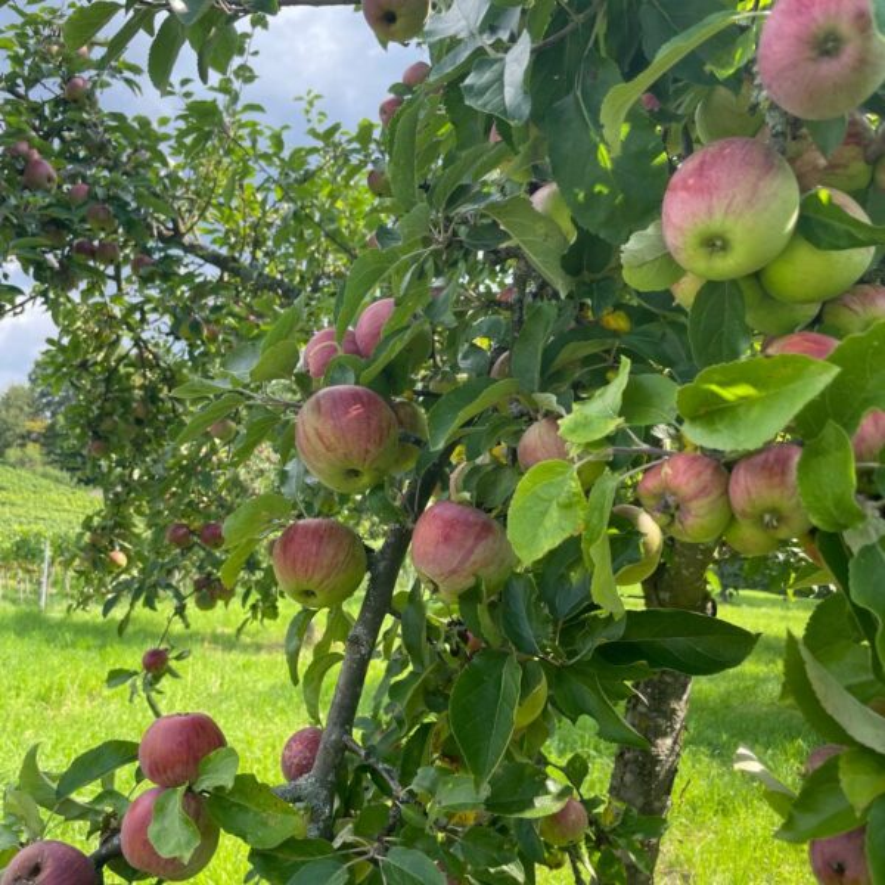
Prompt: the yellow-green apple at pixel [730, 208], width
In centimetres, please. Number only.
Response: 7.2

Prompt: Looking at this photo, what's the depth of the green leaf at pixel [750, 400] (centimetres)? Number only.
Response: 64.1

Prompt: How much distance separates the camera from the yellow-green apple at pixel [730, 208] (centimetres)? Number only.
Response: 72.4

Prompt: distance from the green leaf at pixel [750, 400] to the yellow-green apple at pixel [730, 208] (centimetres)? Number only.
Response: 13.4

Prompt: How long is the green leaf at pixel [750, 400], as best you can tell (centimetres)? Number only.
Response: 7.7

